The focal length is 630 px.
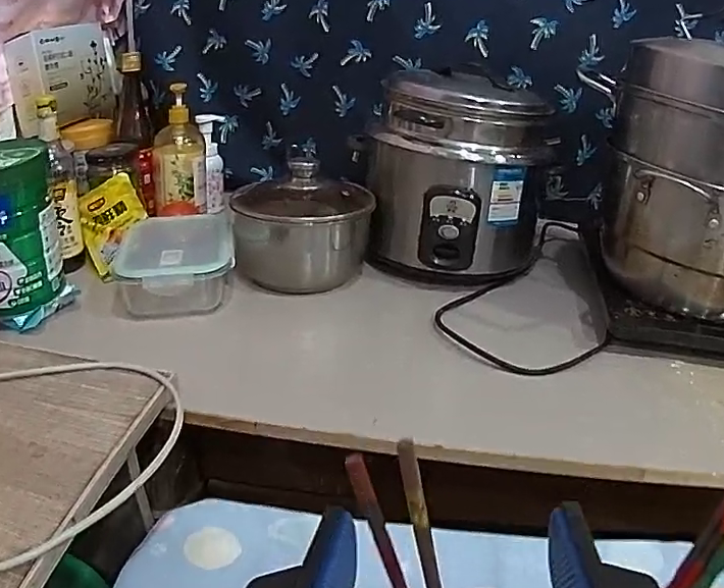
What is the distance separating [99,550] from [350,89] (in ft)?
2.629

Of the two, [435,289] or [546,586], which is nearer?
[546,586]

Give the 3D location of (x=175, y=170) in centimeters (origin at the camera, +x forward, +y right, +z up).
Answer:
(91.9, -28.6, 19.0)

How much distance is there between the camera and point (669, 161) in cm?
63.3

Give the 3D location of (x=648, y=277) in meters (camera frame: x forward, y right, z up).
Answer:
(0.701, 0.343, 0.025)

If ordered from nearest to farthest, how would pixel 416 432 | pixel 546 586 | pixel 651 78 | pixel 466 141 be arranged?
pixel 546 586, pixel 416 432, pixel 651 78, pixel 466 141

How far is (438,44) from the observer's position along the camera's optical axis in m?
0.955

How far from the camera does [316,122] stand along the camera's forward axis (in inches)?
42.77

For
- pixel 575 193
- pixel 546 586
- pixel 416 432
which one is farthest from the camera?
pixel 575 193

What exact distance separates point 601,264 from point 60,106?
85.6cm

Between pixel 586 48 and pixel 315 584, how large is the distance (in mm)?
988

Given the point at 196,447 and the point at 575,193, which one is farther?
the point at 575,193

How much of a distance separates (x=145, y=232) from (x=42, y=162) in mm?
185

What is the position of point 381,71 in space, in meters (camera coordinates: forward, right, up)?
(1.001, 0.025, 0.371)

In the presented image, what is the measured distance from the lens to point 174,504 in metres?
0.699

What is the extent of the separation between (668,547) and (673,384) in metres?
0.229

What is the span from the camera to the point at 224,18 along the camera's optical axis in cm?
101.6

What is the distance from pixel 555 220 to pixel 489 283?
306 millimetres

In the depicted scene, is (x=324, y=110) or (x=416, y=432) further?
(x=324, y=110)

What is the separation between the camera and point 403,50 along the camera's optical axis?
3.197 feet

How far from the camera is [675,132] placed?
0.619 metres

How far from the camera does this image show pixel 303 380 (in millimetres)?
624

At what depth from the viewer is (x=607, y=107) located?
0.951 metres
